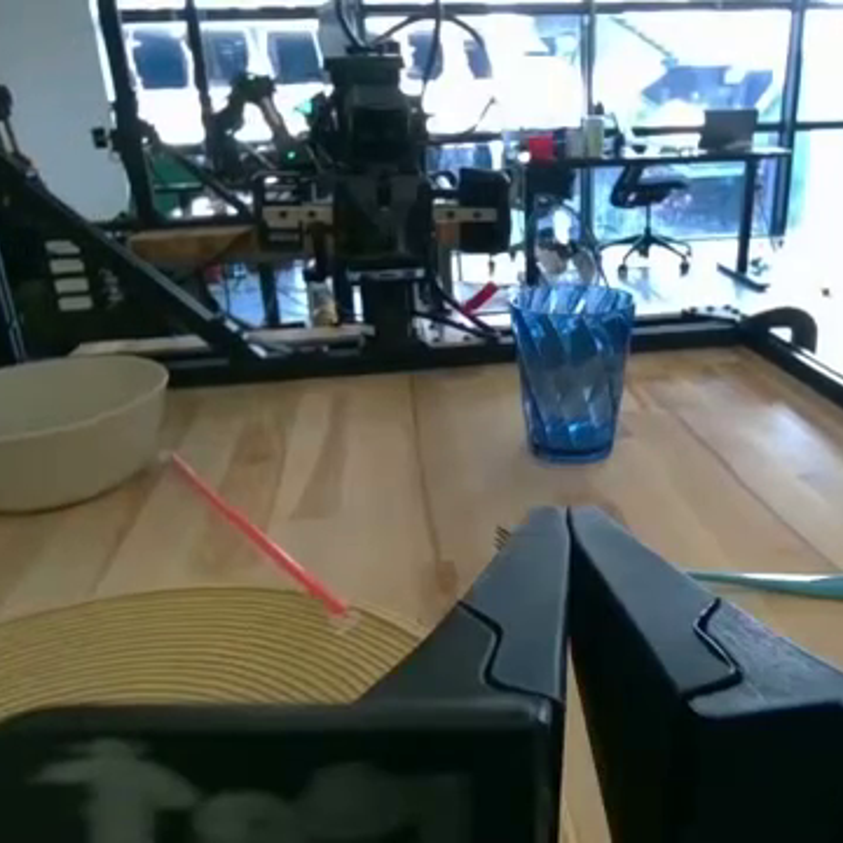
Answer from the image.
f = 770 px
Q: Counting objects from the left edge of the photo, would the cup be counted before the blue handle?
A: Yes
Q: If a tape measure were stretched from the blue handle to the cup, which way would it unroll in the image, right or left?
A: Left
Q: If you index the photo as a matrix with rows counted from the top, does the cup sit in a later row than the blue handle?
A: No
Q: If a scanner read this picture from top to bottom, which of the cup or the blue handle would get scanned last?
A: The blue handle
